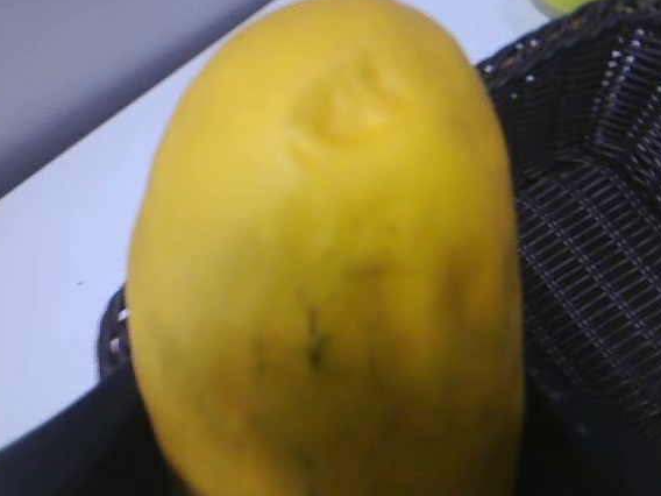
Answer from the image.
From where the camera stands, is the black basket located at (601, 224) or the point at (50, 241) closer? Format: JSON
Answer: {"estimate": "black basket located at (601, 224)"}
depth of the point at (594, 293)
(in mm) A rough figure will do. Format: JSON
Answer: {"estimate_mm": 281}
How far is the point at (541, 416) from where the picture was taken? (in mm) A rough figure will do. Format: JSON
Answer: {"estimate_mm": 89}
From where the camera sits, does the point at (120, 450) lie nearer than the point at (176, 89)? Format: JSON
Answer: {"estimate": true}
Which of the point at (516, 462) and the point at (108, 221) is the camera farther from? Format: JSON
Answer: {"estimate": "point at (108, 221)"}
